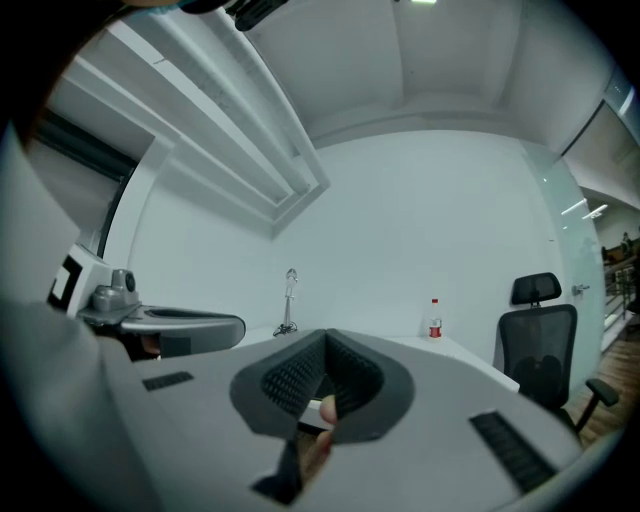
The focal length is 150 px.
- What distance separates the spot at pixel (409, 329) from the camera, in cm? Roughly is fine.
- Around 76 cm.
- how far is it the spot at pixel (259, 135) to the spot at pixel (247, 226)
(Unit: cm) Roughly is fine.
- Around 62 cm.
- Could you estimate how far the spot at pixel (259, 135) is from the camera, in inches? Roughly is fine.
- Around 28 in.
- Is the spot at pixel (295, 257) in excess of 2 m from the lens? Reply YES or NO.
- NO.
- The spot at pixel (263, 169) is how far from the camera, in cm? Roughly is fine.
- Around 103 cm.
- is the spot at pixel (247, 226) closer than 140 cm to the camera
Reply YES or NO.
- YES.
